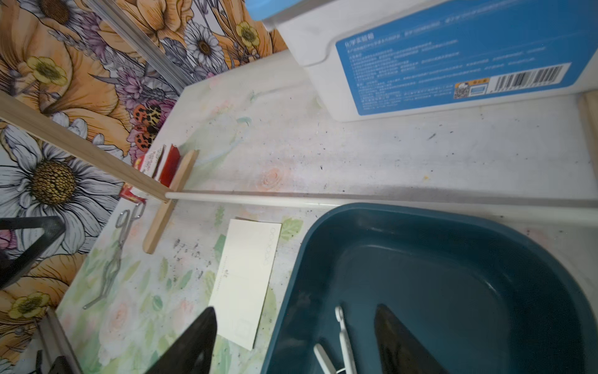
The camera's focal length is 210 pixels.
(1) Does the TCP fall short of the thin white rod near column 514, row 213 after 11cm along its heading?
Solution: No
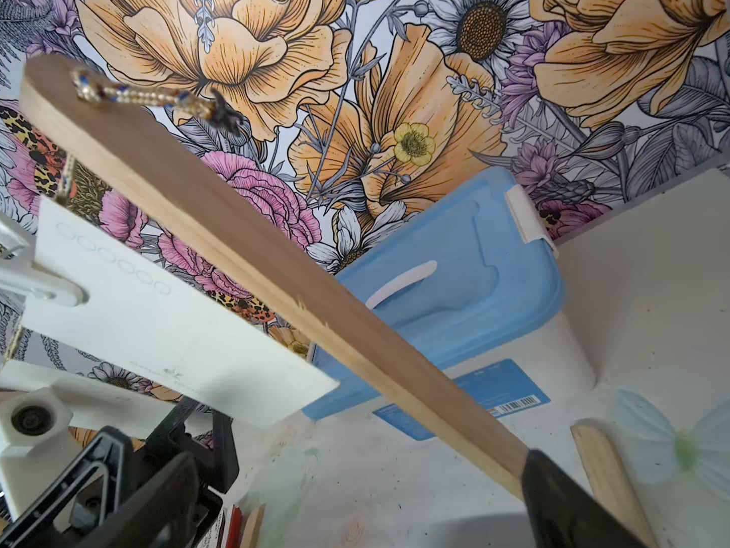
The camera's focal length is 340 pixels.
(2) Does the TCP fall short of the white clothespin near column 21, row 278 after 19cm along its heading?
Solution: No
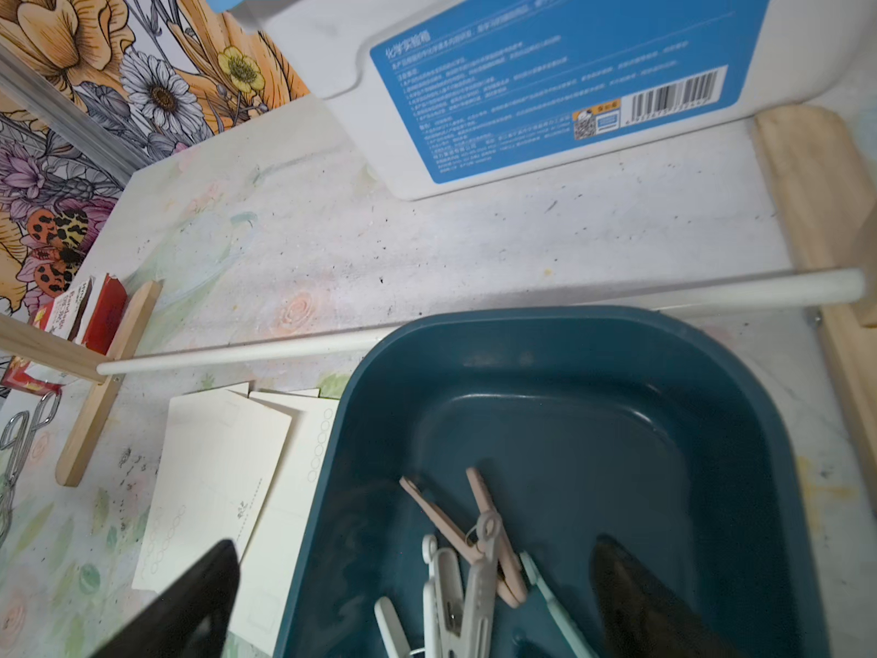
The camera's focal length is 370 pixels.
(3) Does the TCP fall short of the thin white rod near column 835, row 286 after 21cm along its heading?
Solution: No
